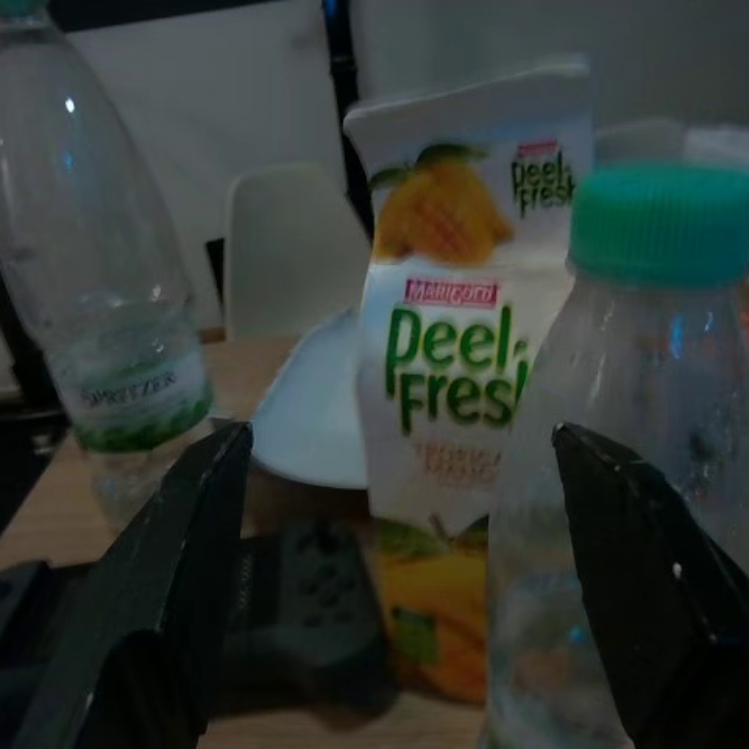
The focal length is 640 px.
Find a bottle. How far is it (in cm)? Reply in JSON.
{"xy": [117, 347], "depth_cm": 30.1}
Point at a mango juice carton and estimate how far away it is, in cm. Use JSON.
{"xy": [478, 167], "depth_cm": 18.0}
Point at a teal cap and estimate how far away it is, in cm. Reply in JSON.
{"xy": [654, 225], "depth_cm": 9.8}
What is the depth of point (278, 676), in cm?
25.4
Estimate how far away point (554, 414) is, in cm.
12.1
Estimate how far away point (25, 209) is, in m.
0.271
